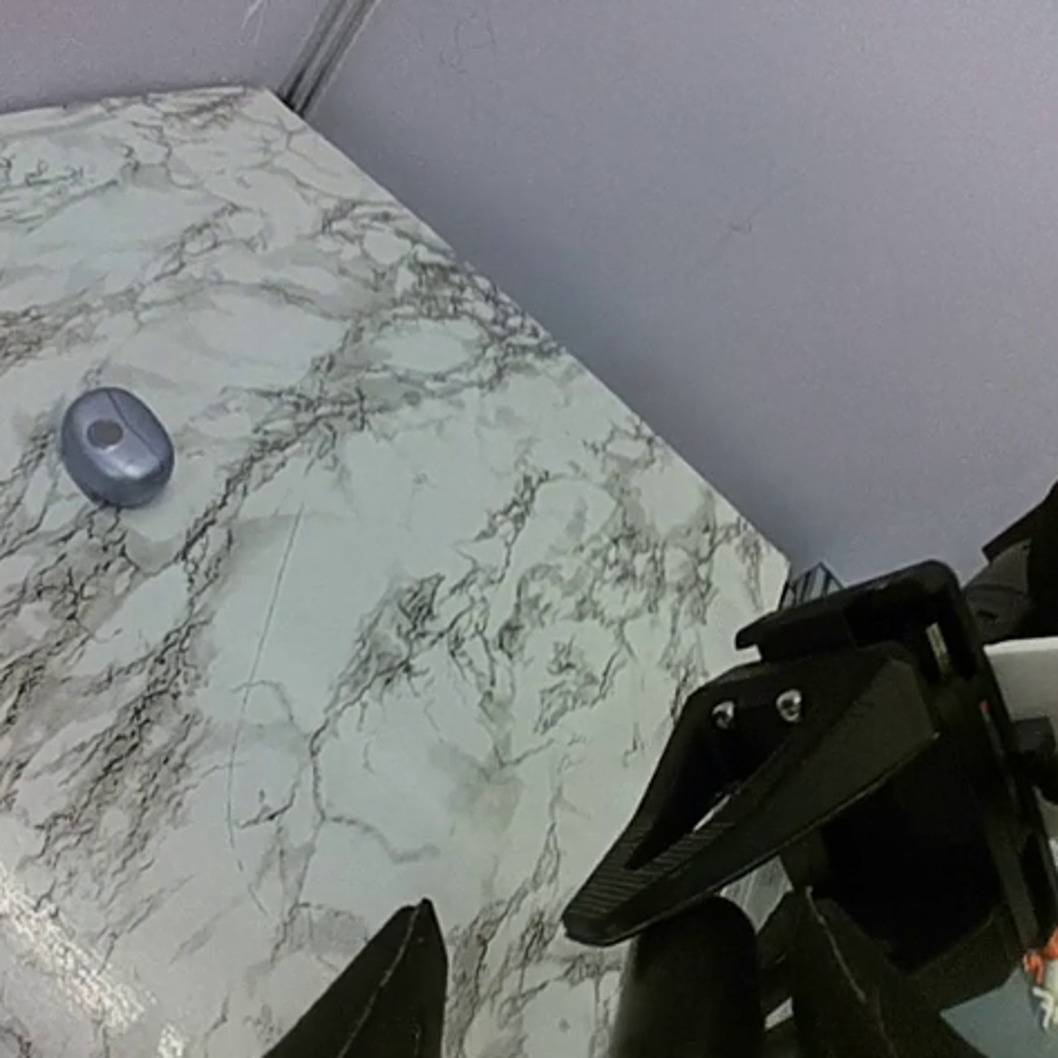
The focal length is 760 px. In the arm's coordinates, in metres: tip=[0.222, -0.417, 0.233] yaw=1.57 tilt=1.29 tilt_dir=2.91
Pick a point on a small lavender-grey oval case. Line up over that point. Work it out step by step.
Small lavender-grey oval case: at (117, 455)
Spot straight below the gripper: (248, 1031)
Offset right in the image ~ -0.133 m
Offset up in the image ~ 0.209 m
Image right, in the arm's axes = (cos(yaw), sin(yaw)) = (cos(1.57), sin(1.57)) = (0.001, 1.000)
Image up, in the arm's axes = (-sin(yaw), cos(yaw)) = (-1.000, 0.001)
Move = offset right * image right + offset up * image up = -0.133 * (0.001, 1.000) + 0.209 * (-1.000, 0.001) = (-0.209, -0.133) m
Target = tip + move = (0.222, -0.417) + (-0.209, -0.133) = (0.013, -0.550) m
Length of the move = sqrt((-0.209)**2 + (-0.133)**2) = 0.248 m
Lined up before the move (within 0.02 m)? 0.248 >= 0.02, so no
